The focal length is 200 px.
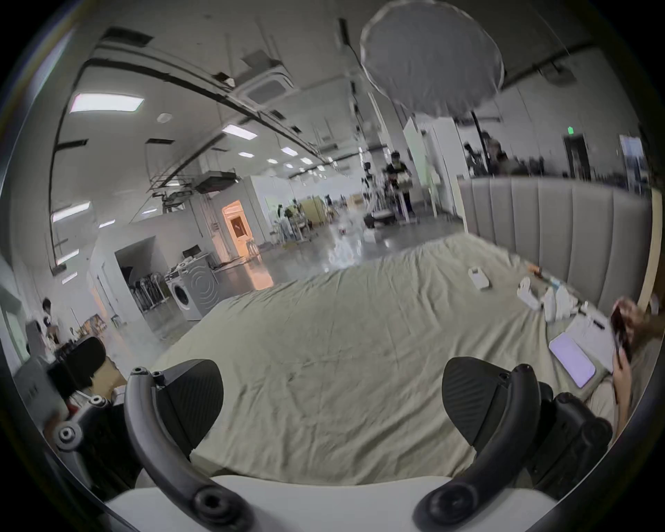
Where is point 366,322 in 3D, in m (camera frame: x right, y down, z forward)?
(0.113, 0.187, 0.625)

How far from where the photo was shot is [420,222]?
282.5 cm

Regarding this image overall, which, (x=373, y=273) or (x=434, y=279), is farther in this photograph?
(x=373, y=273)

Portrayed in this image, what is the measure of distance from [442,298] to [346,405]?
436 millimetres

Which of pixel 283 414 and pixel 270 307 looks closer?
pixel 283 414

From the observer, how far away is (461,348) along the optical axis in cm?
38.9

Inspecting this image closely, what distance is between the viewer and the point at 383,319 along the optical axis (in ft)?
2.000

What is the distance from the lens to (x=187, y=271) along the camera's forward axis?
224.2 cm

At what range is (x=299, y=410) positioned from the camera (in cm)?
40.1

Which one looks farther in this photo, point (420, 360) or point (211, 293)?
point (211, 293)

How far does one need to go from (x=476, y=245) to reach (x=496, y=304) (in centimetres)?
41.5

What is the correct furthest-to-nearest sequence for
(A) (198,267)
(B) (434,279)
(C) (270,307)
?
1. (A) (198,267)
2. (C) (270,307)
3. (B) (434,279)

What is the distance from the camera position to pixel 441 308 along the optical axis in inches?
21.27

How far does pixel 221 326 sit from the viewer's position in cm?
98.3

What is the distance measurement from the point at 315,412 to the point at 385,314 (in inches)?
14.82

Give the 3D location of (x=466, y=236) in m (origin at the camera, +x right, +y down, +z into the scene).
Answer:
(0.687, -0.156, 0.857)

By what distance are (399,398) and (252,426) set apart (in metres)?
0.380

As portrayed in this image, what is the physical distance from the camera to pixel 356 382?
1.421ft

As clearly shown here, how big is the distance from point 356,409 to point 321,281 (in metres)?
0.727

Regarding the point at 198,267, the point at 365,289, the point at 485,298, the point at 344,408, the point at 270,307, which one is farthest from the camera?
the point at 198,267

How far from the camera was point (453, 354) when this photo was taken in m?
0.388

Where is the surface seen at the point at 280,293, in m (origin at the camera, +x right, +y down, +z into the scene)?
(-0.298, 0.157, 1.102)

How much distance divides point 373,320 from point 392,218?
123.75 inches
